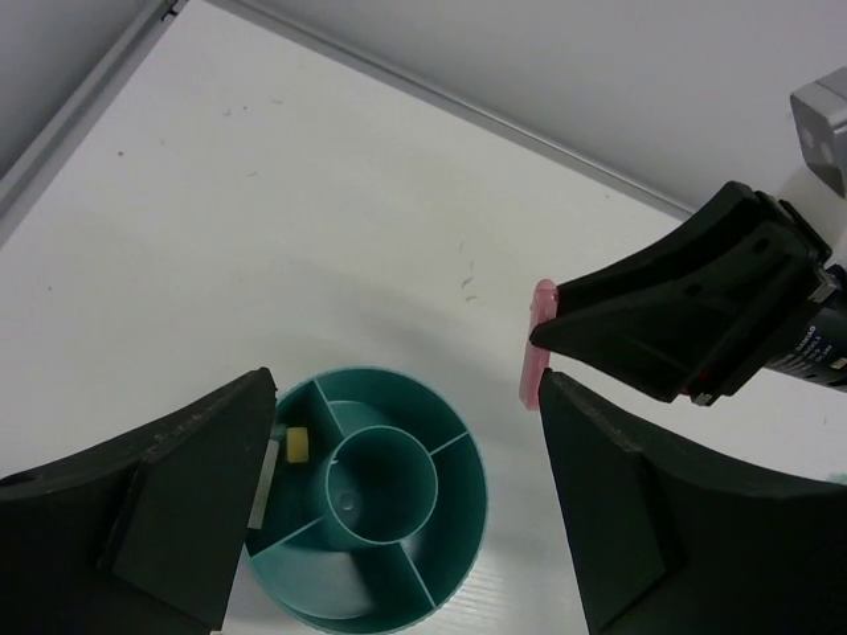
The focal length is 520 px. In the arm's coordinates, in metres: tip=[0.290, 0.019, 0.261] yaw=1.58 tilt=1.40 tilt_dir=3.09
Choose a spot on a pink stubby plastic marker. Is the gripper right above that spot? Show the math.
Pink stubby plastic marker: pixel (545, 298)
Going straight down, the gripper lands at: (292, 508)
Gap right in the picture ≈ 0.101 m
Gap up in the picture ≈ 0.089 m
Picture right, in the arm's axes = (cos(yaw), sin(yaw)) = (cos(1.58), sin(1.58)) = (-0.009, 1.000)
Picture up, in the arm's axes = (-sin(yaw), cos(yaw)) = (-1.000, -0.009)
Move = gap right × picture right + gap up × picture up = 0.101 × (-0.009, 1.000) + 0.089 × (-1.000, -0.009) = (-0.090, 0.100) m
New position = tip + move = (0.290, 0.019) + (-0.090, 0.100) = (0.200, 0.119) m
Length of the move = √((-0.090)² + 0.100²) = 0.135 m
Lined up (within 0.02 m)? 0.135 ≥ 0.02, so no
